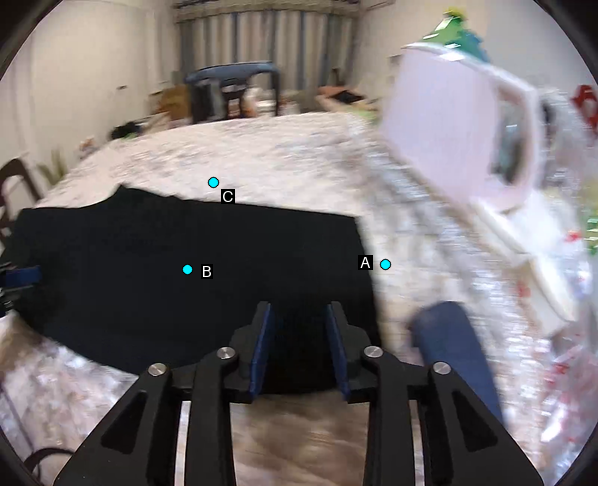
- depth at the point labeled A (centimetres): 19.7
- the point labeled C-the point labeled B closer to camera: point labeled B
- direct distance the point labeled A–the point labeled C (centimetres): 24.0
